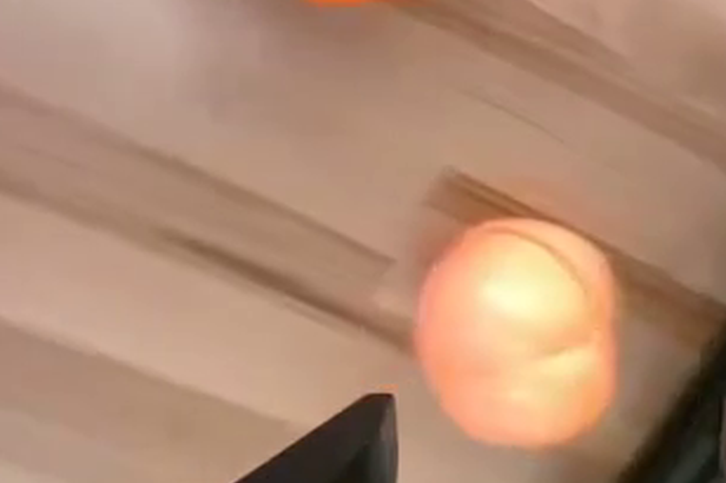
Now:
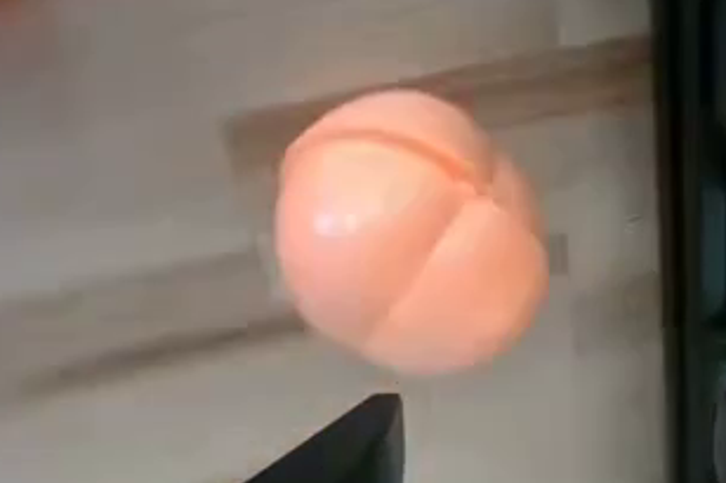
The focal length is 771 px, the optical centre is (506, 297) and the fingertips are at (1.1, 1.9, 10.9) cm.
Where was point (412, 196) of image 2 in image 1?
[559, 315]
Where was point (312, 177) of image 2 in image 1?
[499, 255]
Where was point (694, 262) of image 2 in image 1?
[658, 479]
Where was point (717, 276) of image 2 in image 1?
out of view
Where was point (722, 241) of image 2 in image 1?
[688, 477]
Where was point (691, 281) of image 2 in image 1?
out of view
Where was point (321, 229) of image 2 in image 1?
[483, 294]
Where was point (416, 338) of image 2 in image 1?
[492, 407]
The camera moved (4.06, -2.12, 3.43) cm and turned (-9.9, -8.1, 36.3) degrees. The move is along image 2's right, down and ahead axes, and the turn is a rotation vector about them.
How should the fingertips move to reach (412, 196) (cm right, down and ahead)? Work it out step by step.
In image 1: (559, 315)
Lens distortion: small
Without the rotation = (559, 315) rotated by (9.9, 8.1, -36.3) degrees = (623, 118)
Shift in x = 623 - 412 = 211 px
Pixels from centre = 623 - 506 = 117 px
Depth = (focal length × move right - pixels from centre × move ahead) / shift = (771 × 4.06 - 117 × 3.43) / 211 = (3130.26 - 401.31) / 211 = 2728.95 / 211 = 12.9 cm
Right of the camera = (x - centre x) × depth / focal length = (412 - 506) × 12.9 / 771 = -1.6 cm
Down from the camera = (y - centre y) × depth / focal length = (196 - 297) × 12.9 / 771 = -1.7 cm
Offset = (right, down, depth) - fingertips = (-1.6, -1.7, 12.9) - (1.1, 1.9, 10.9) = (-2.7, -3.6, 2.0) cm
Between the fingers? no
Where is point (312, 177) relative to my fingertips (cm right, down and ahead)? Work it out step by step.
In image 1: (499, 255)
Lens distortion: small
Without the rotation = (499, 255) rotated by (9.9, 8.1, -36.3) degrees = (536, 106)
Shift in x = 536 - 312 = 224 px
Pixels from centre = 536 - 506 = 30 px
Depth = (focal length × move right - pixels from centre × move ahead) / shift = (771 × 4.06 - 30 × 3.43) / 224 = (3130.26 - 102.9) / 224 = 3027.36 / 224 = 13.5 cm
Right of the camera = (x - centre x) × depth / focal length = (312 - 506) × 13.5 / 771 = -3.4 cm
Down from the camera = (y - centre y) × depth / focal length = (177 - 297) × 13.5 / 771 = -2.1 cm
Offset = (right, down, depth) - fingertips = (-3.4, -2.1, 13.5) - (1.1, 1.9, 10.9) = (-4.5, -4.0, 2.6) cm
Between the fingers? no
